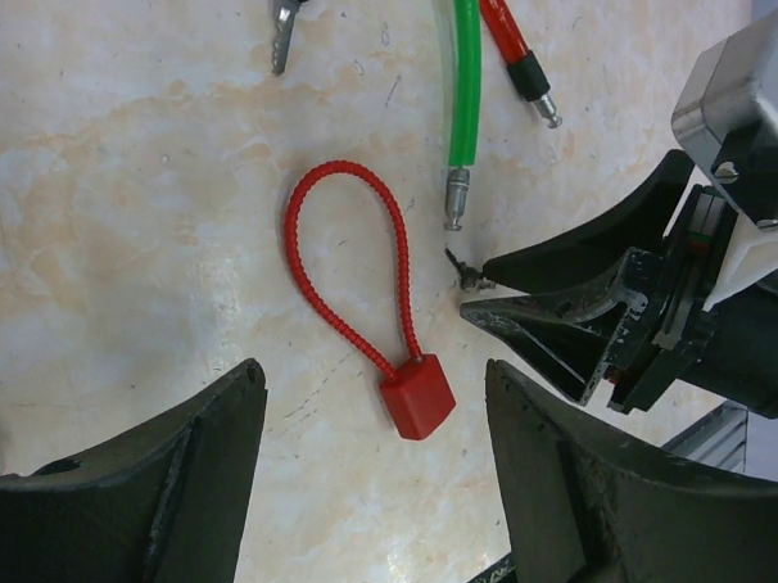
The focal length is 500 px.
Query: With the origin at the red lock seen at column 420, row 401 and x increasing to the right in the image, is the key seen at column 280, row 58's x coordinate negative or positive?
Result: negative
Query: If you widened the canvas to add room next to the red lock seen at column 420, row 401 on the side away from the key seen at column 280, row 58, which edge would you extend, right or left?
Result: right
